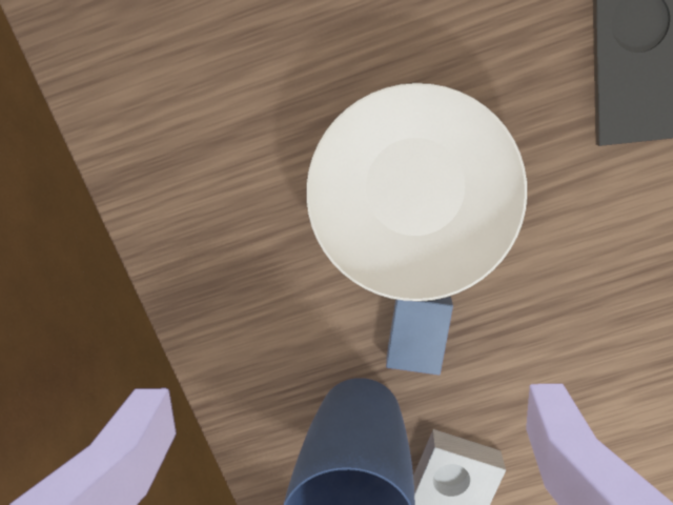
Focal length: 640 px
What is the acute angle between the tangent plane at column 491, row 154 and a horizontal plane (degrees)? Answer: About 38°
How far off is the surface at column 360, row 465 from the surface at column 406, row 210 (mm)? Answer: About 192 millimeters
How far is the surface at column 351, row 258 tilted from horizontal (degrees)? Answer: About 50°
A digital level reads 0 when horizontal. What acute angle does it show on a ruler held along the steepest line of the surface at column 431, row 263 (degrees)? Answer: About 35°
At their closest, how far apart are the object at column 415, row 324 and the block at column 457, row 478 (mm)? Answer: About 62 millimeters
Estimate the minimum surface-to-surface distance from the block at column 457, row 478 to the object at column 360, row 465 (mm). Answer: About 26 millimeters
